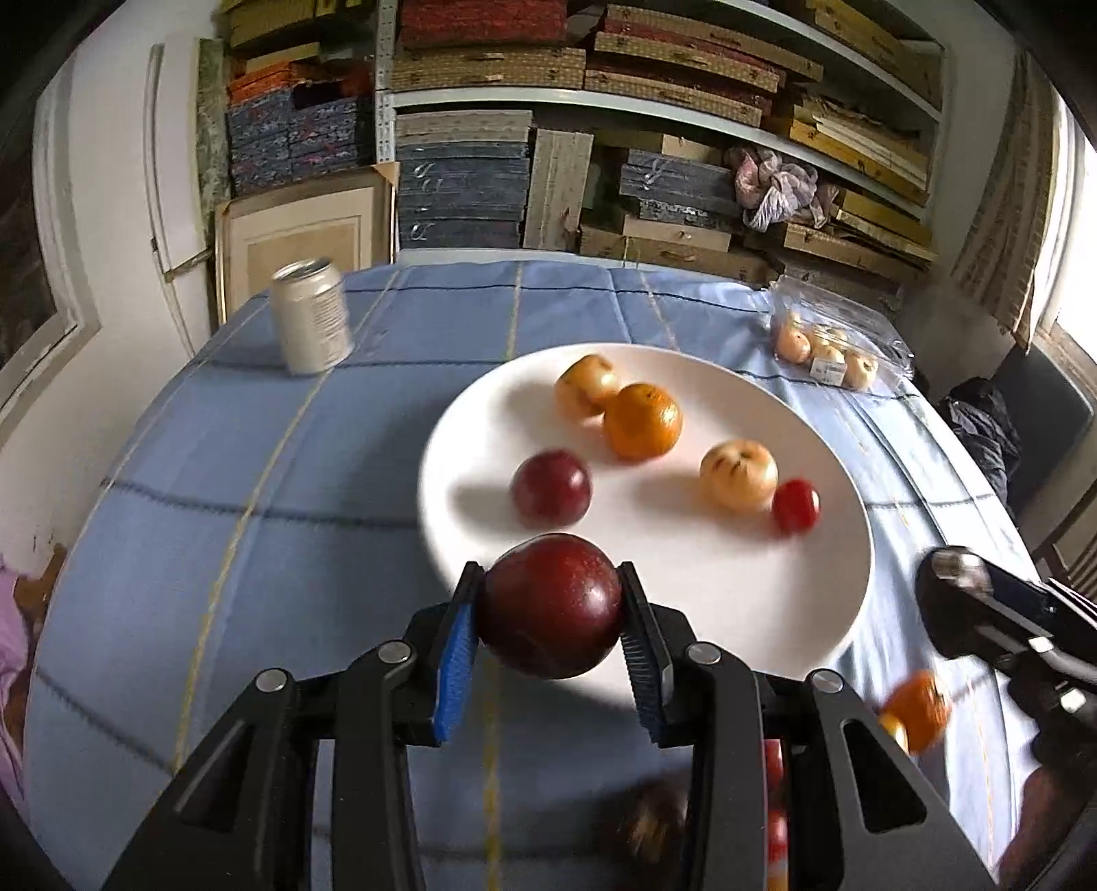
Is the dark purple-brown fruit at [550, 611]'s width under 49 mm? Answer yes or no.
yes
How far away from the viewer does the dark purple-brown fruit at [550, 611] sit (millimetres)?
95
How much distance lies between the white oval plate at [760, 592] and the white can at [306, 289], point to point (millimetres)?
363
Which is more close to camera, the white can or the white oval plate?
white oval plate
